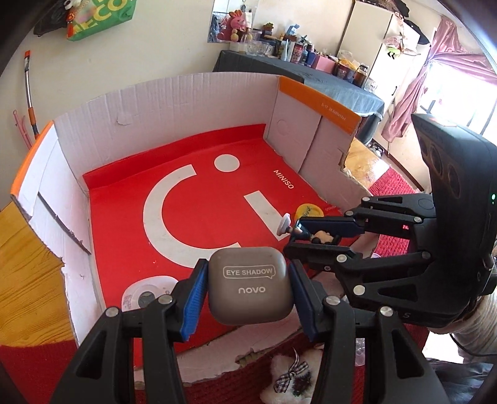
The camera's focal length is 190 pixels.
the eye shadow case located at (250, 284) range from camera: 9.9 centimetres.
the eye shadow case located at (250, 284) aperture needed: 4.7 centimetres.
